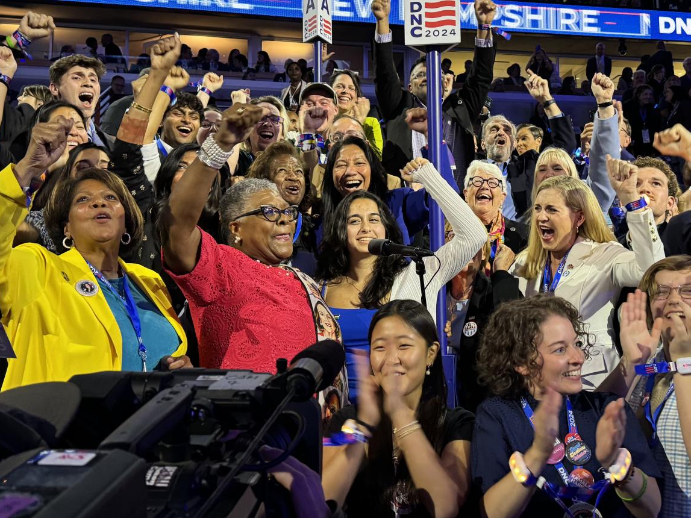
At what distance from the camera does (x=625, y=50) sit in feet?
60.6

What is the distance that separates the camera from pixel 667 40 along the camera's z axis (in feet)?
56.7

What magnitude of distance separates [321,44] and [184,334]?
113 inches

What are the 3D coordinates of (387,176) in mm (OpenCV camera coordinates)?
(214, -427, 3922)

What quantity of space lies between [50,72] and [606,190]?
3169mm

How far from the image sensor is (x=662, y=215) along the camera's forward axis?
3.81 m

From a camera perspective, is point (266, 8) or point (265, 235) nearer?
point (265, 235)

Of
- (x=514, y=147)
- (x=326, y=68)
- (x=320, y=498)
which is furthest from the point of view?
(x=326, y=68)

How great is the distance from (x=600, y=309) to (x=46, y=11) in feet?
52.6

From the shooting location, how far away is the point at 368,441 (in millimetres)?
2137

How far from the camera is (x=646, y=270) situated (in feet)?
9.55

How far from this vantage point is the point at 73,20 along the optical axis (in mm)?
16893

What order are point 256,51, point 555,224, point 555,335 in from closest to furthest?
1. point 555,335
2. point 555,224
3. point 256,51

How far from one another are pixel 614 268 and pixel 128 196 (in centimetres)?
188

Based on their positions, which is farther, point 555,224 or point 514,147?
point 514,147

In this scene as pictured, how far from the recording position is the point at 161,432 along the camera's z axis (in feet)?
3.06

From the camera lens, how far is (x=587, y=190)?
3.25 metres

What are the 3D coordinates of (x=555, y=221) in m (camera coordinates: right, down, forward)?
(0.88, -0.16, 3.19)

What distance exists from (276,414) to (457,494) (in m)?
1.13

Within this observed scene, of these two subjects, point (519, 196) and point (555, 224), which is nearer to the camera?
point (555, 224)

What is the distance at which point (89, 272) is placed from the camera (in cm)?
237

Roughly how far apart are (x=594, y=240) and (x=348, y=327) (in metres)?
1.18

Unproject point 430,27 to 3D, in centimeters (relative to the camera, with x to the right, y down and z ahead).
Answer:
(37, -101, 333)
